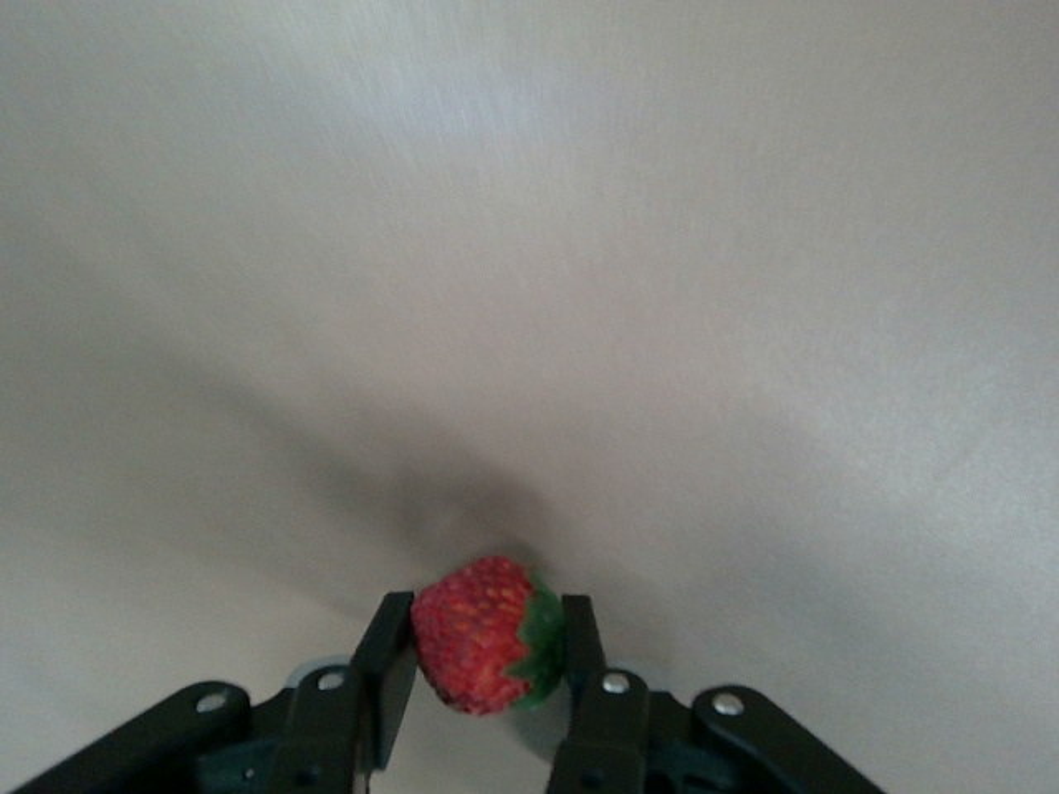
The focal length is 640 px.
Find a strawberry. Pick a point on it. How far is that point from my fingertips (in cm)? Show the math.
Where the fingertips would meet: at (491, 632), depth ≈ 16.4 cm
Strawberry: at (487, 624), depth ≈ 12.9 cm
Forward = object depth - fingertip depth = 12.9 - 16.4 = -3.5 cm
Right of the fingertips ≈ 0.1 cm
Down from the fingertips ≈ -1.4 cm
Distance = √(forward² + right² + down²) = √((-3.5)² + 0.1² + (-1.4)²) = 3.8 cm
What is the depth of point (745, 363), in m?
0.159
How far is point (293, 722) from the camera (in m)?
0.105
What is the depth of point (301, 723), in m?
0.104
